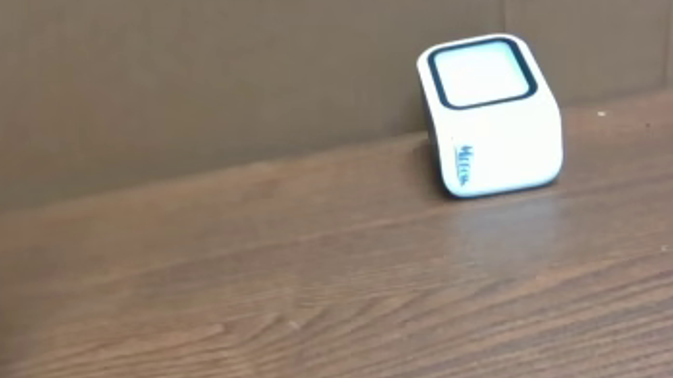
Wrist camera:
Q: Which is nearest the camera out of the surface at column 463, row 76 and the surface at column 606, row 326?
A: The surface at column 606, row 326.
Q: Calculate the distance from the surface at column 259, row 263 to the surface at column 440, row 350. (in mm)
A: ~166 millimetres.
Q: What is the direct line distance between the surface at column 606, row 326 and the surface at column 652, row 245, in mm?
A: ~85 millimetres.
